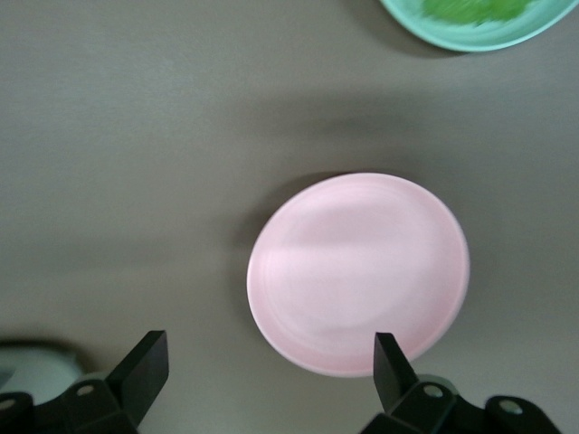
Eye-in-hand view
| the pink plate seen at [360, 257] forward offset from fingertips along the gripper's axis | 16.9 cm |
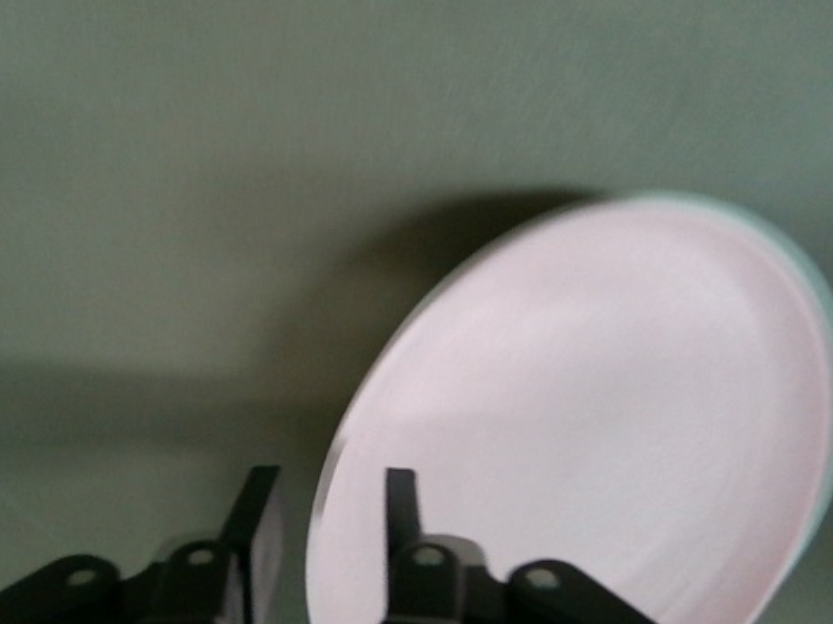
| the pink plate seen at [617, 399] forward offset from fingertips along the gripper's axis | 4.6 cm |
